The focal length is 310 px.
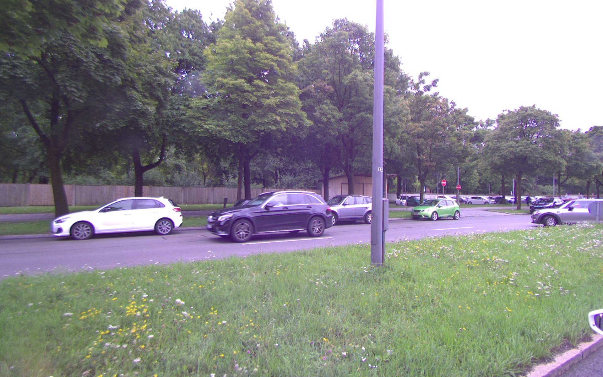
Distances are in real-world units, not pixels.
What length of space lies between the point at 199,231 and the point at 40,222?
6.52 m

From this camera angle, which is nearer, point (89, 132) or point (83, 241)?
point (83, 241)

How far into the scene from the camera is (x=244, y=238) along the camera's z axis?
406 inches

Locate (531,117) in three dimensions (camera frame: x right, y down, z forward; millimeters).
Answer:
(23367, -7199, 31774)

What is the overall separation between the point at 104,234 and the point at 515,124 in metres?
41.8

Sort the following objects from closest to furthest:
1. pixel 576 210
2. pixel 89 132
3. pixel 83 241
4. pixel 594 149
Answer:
pixel 83 241
pixel 576 210
pixel 89 132
pixel 594 149

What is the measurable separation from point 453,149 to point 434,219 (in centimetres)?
674

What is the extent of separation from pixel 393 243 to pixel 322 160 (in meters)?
19.9

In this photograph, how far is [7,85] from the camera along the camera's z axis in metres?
9.71

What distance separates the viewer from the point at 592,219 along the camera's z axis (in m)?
12.6

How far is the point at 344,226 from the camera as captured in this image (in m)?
14.7

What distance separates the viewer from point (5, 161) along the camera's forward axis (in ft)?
132

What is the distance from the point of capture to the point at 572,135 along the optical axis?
122ft

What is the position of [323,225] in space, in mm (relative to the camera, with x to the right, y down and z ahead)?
(730, 1268, 11636)

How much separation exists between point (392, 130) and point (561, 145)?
76.7 ft

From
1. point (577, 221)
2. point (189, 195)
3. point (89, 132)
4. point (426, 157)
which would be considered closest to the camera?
point (577, 221)

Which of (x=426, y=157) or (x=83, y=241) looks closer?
(x=83, y=241)

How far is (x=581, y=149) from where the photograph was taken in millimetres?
35531

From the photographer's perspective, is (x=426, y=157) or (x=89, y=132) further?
(x=426, y=157)

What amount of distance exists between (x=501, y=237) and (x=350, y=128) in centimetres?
1539

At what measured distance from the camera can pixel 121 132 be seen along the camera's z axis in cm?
1661

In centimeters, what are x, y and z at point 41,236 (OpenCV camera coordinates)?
(-959, 159, 1131)

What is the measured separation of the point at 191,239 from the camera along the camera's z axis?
991 cm
